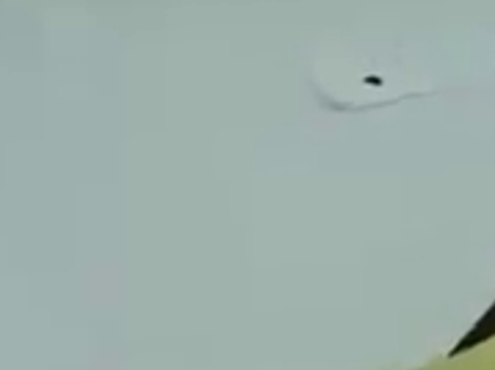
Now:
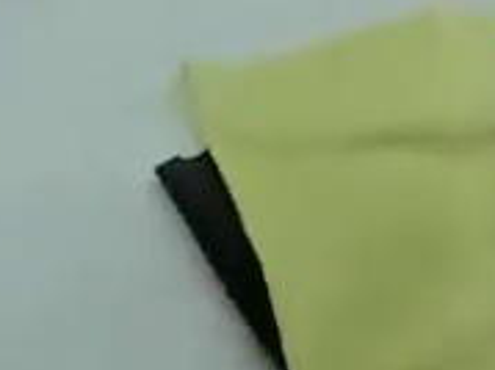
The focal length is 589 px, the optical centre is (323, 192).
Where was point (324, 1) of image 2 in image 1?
[408, 165]
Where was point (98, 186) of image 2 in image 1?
out of view
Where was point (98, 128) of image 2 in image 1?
out of view
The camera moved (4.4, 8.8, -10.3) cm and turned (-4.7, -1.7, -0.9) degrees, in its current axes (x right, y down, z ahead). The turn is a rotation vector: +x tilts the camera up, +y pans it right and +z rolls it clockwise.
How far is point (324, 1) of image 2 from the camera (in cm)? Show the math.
Same point in image 1: (408, 165)
Lens distortion: too large to triangulate
Estimated depth ≈ 35.4 cm
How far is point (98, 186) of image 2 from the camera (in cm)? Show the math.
Same point in image 1: out of view, so can't triangulate
Estimated depth ≈ 22.8 cm
